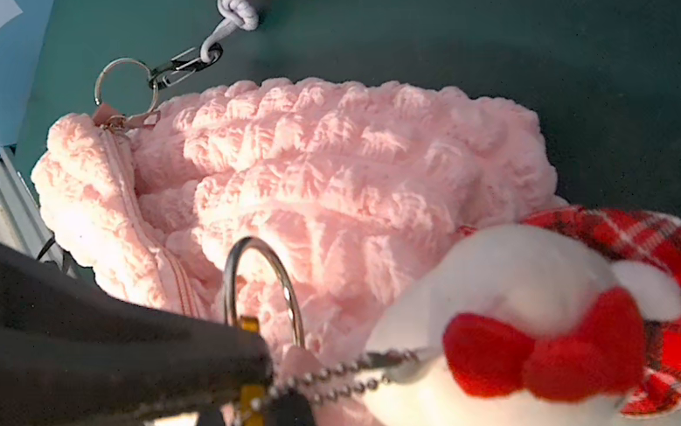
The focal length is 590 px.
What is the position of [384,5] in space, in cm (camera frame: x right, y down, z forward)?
(2.0, -9.7, 29.4)

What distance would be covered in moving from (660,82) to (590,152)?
0.101 feet

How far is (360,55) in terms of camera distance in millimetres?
302

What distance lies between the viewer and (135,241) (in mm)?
208

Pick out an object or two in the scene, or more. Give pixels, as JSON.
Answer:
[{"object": "ball chain", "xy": [339, 372]}, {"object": "metal ring", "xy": [253, 241]}, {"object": "white plush", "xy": [518, 345]}]

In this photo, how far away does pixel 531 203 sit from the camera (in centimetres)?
21.1

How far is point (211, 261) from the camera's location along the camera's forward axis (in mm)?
211

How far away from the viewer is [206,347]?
98 millimetres

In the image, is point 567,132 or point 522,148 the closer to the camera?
point 522,148

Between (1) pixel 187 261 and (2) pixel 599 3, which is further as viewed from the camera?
(2) pixel 599 3

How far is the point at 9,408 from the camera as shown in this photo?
7.7 centimetres

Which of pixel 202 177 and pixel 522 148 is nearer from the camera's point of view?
pixel 522 148

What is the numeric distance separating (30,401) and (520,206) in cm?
16.4

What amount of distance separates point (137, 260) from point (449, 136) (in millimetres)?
115

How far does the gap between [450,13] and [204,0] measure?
0.195 m

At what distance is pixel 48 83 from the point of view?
1.914 ft

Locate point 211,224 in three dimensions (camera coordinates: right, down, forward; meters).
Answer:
(-0.047, 0.003, 0.211)

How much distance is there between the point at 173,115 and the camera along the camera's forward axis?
244 mm
